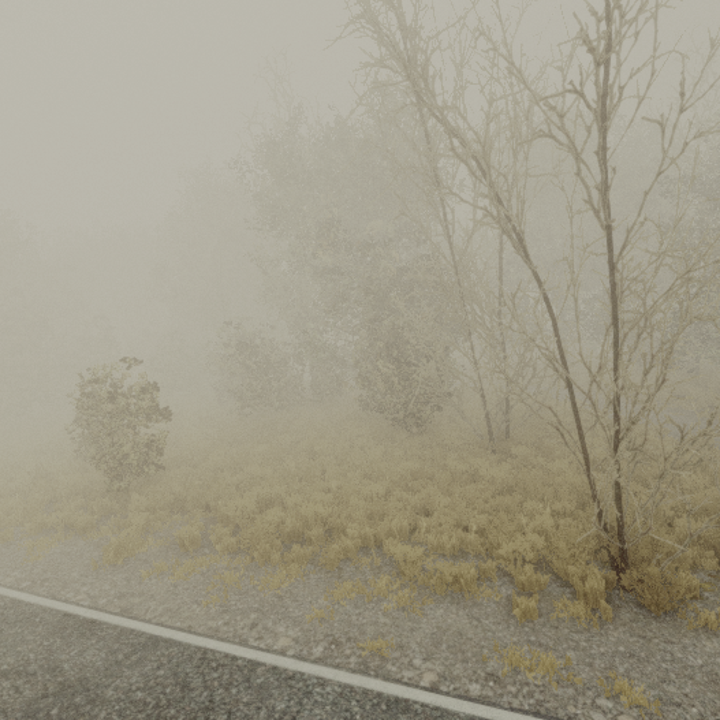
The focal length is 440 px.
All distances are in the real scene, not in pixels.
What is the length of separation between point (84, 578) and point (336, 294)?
13441mm

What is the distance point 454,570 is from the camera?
6.56 meters

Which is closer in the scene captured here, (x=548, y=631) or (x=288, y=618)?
(x=548, y=631)

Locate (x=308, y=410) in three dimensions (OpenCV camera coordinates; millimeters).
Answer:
(-2556, 2482, 21058)

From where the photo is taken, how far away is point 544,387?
2441cm

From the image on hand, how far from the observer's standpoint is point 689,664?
5122mm

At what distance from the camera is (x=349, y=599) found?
6.72m

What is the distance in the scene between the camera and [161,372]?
28.5 m

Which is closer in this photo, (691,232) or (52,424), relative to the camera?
(691,232)

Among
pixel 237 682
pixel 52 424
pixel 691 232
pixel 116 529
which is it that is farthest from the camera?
pixel 52 424

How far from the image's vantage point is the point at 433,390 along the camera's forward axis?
1314 cm

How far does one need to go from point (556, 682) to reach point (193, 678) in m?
4.22

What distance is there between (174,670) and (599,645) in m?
5.27

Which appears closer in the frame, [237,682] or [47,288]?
[237,682]

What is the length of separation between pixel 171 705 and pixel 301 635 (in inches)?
70.4

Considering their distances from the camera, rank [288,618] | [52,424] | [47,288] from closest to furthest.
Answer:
[288,618] < [52,424] < [47,288]

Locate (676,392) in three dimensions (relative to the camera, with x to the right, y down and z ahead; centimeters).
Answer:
(1393, 148, 1985)

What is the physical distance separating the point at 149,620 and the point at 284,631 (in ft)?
7.03

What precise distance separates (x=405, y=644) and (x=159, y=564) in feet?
15.5

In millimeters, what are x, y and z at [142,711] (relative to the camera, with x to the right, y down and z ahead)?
(-2390, 3858, 4631)

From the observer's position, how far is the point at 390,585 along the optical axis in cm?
683

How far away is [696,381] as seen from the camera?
20437 millimetres

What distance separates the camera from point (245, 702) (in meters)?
4.69
